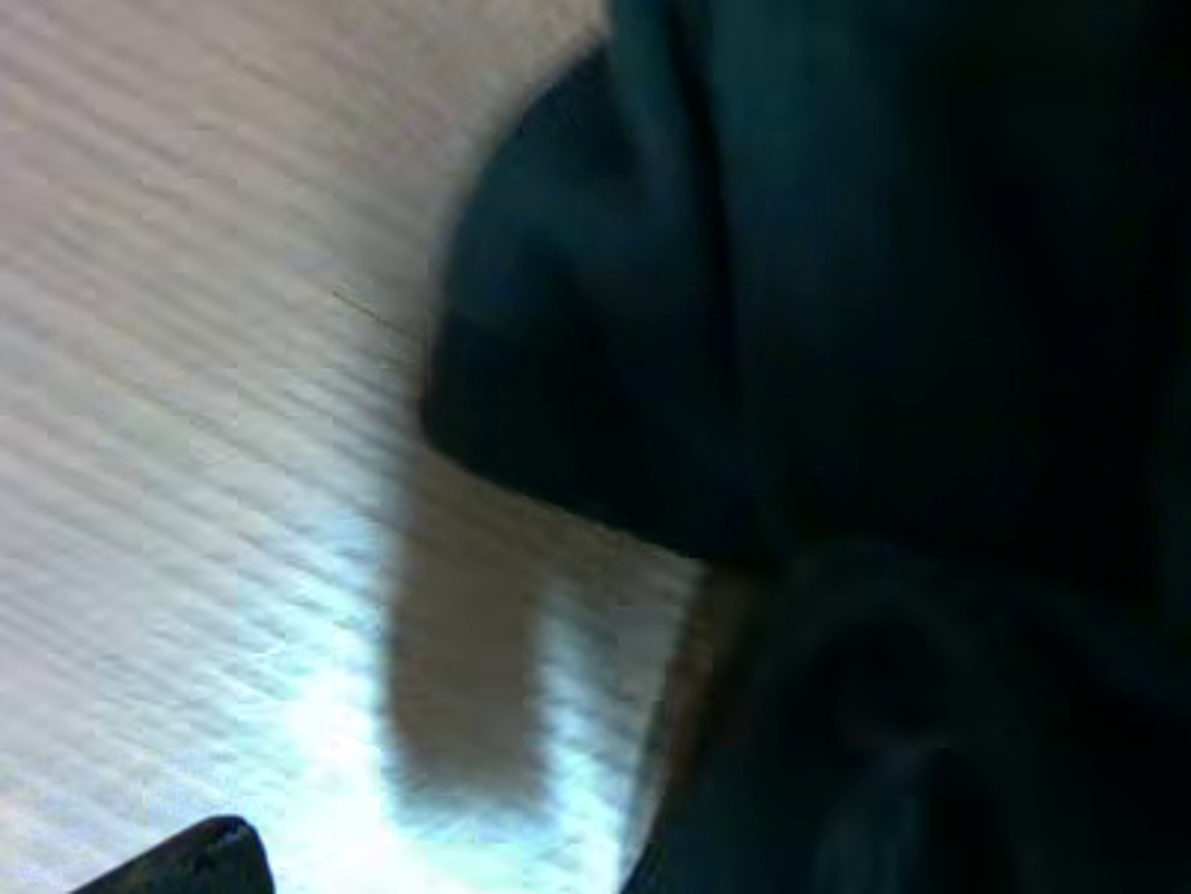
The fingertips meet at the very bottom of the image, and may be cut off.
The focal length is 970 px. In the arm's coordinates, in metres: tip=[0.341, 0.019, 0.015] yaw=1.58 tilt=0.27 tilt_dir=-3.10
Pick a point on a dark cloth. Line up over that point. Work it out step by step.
Dark cloth: pixel (1118, 295)
Where the gripper would land: (715, 766)
Error right in the picture ≈ 0.047 m
Error up in the picture ≈ 0.057 m
Picture right, in the arm's axes = (cos(yaw), sin(yaw)) = (cos(1.58), sin(1.58)) = (-0.009, 1.000)
Picture up, in the arm's axes = (-sin(yaw), cos(yaw)) = (-1.000, -0.009)
Move = error right × picture right + error up × picture up = 0.047 × (-0.009, 1.000) + 0.057 × (-1.000, -0.009) = (-0.057, 0.046) m
Goal = tip + move = (0.341, 0.019) + (-0.057, 0.046) = (0.284, 0.065) m
Distance to move = √((-0.057)² + 0.046²) = 0.073 m
Lined up already (within 0.02 m)? 0.073 ≥ 0.02, so no
